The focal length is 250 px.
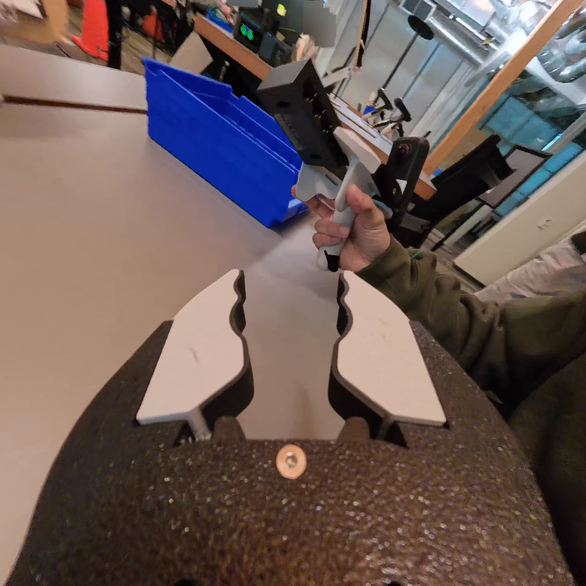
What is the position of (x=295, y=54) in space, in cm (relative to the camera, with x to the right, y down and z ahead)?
(1.0, -86.1, 88.8)

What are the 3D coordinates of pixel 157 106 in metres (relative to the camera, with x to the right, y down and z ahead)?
(-0.210, -0.290, 0.383)

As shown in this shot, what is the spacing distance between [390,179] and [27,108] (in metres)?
0.465

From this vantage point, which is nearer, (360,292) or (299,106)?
(360,292)

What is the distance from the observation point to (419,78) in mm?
4767

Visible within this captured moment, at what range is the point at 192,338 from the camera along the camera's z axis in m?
0.083

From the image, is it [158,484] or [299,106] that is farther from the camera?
[299,106]

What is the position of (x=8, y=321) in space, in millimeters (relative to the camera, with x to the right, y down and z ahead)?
(-193, 19, 167)

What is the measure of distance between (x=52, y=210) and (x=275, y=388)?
27.5cm

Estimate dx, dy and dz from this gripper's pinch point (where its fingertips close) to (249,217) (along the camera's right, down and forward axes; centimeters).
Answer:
(-7.3, -11.6, 26.8)

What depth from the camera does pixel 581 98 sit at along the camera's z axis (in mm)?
3355

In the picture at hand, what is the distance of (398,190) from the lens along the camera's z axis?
26.4 cm

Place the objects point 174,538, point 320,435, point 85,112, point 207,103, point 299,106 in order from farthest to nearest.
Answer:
point 207,103, point 85,112, point 320,435, point 299,106, point 174,538

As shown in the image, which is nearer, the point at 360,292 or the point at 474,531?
the point at 474,531

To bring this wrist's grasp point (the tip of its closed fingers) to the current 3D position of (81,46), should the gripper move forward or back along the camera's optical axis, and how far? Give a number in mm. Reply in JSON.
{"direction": "forward", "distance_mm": 2170}

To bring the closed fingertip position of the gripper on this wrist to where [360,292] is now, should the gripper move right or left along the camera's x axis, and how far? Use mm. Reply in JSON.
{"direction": "right", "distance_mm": 30}

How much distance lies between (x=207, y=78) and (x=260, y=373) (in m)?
0.543

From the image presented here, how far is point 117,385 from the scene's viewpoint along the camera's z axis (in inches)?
2.67

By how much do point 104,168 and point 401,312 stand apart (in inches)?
15.64

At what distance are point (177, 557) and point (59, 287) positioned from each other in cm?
23.6

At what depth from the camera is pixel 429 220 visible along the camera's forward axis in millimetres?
1382

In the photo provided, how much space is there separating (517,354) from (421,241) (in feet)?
4.260

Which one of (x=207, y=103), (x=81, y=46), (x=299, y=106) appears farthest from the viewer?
(x=81, y=46)

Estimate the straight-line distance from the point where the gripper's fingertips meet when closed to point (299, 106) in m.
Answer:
0.147

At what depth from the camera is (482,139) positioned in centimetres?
439.5

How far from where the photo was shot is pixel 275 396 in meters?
0.223

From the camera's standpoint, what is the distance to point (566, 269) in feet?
3.040
